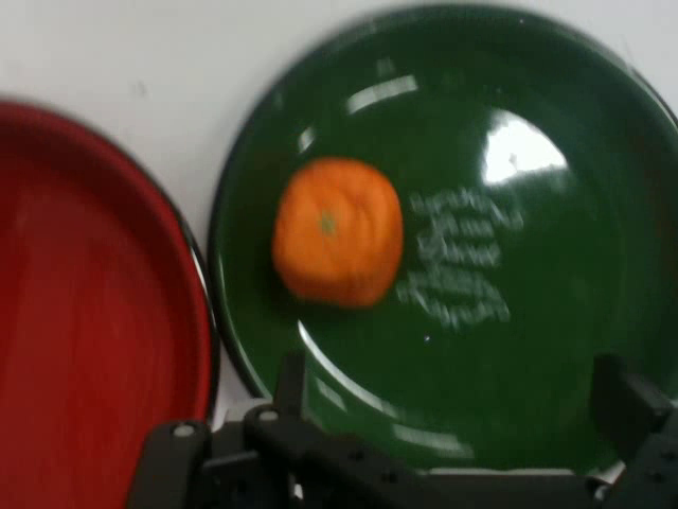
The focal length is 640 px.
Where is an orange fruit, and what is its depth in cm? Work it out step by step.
Pixel: (339, 232)
Edge pixels: (329, 304), (347, 158)
Apparent size = sqrt((347 - 329)^2 + (304 - 158)^2) = 147 px
Real size ≈ 6.6 cm
Distance = focal length * real size / apparent size = 640 * 6.6 / 147 = 28.7 cm
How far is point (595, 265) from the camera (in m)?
0.31
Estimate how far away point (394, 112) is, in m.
0.32
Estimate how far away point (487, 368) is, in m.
0.30
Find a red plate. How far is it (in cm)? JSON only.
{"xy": [96, 350], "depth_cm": 31.3}
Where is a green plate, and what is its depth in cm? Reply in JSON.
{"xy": [572, 338], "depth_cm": 30.4}
